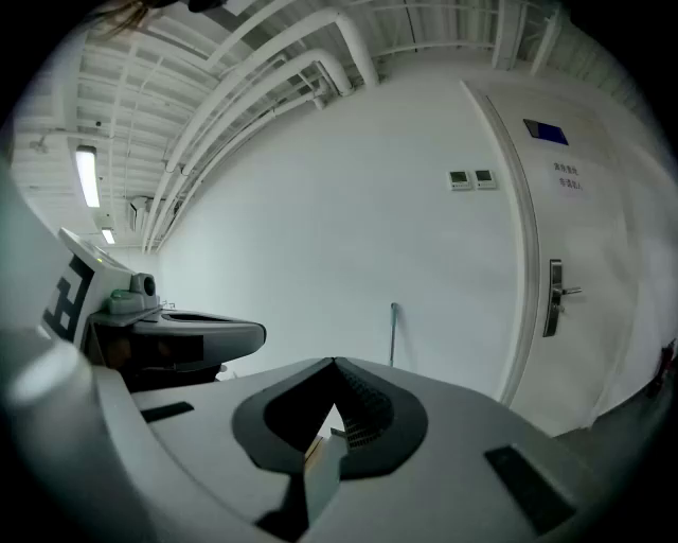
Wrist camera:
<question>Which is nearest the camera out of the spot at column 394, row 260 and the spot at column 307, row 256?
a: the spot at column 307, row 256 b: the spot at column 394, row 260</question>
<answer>b</answer>
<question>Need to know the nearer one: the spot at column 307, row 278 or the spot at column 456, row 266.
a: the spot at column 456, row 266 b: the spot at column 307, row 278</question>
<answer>a</answer>
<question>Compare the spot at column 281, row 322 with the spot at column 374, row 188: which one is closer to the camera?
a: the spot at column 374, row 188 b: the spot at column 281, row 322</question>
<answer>a</answer>
